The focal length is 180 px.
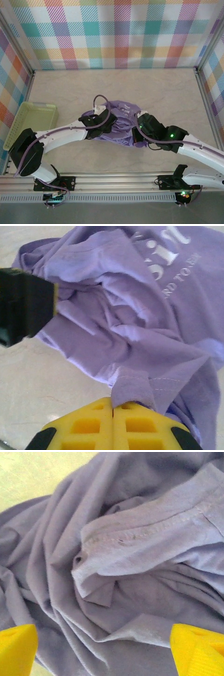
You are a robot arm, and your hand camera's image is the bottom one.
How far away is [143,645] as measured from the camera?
0.15 metres

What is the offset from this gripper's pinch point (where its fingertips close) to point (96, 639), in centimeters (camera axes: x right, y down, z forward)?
(-0.8, 2.4, 5.2)

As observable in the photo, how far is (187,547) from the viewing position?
0.13 m

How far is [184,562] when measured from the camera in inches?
5.94

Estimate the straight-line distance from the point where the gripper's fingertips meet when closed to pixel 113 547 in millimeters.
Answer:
55

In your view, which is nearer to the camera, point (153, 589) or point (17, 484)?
point (153, 589)

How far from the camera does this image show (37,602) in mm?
175

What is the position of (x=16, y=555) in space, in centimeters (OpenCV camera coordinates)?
(-10.2, -0.9, 19.0)

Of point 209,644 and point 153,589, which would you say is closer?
point 209,644

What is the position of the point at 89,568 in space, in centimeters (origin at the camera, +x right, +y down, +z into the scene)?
(-1.6, 0.3, 12.9)

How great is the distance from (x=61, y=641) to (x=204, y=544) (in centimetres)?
15.2

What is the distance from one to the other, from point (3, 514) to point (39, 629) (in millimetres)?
125

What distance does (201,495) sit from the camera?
0.12 m

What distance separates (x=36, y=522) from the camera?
7.68 inches

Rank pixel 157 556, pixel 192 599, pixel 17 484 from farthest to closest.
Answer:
pixel 17 484, pixel 192 599, pixel 157 556

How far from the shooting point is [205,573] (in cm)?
14.9

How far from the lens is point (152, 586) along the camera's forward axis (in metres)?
0.17

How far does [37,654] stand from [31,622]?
0.110 feet

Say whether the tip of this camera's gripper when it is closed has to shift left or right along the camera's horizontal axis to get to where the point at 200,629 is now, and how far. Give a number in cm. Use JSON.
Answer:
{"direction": "right", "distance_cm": 4.4}

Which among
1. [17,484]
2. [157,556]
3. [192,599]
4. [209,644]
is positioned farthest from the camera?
[17,484]

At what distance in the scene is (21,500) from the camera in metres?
0.21

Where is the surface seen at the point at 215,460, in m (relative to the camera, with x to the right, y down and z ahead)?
(0.083, -0.082, 0.149)

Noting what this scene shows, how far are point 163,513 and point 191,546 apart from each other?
30 millimetres

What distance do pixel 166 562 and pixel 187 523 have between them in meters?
0.04

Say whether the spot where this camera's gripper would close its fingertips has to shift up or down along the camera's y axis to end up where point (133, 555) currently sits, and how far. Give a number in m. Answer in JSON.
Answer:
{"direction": "up", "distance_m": 0.042}

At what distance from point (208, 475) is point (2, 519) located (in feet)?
0.63

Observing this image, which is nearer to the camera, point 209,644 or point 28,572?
point 209,644
